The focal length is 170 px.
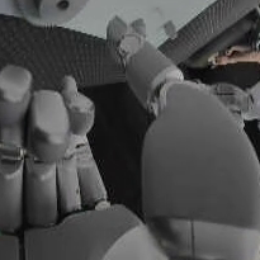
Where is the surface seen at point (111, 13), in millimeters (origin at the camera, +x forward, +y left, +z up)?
(176, 20, 107)

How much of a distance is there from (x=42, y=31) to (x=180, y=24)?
11.03 inches

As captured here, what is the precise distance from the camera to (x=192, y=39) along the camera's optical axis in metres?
0.493

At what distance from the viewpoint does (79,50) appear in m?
0.218

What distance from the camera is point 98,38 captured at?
0.716ft

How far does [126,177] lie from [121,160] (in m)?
0.077

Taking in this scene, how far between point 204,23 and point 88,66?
0.340 metres

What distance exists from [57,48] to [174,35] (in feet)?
0.653

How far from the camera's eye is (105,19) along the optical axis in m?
0.183

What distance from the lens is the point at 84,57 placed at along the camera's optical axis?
24.6 cm

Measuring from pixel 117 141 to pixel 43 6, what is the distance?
862 mm

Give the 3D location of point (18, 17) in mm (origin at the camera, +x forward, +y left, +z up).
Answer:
(108, 91, 74)

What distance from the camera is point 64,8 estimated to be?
102mm

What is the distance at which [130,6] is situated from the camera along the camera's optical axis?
0.184m

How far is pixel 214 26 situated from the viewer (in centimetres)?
48.6

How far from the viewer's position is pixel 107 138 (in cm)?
89.3

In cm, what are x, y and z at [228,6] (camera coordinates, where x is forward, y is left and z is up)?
(37.8, -27.9, 25.9)
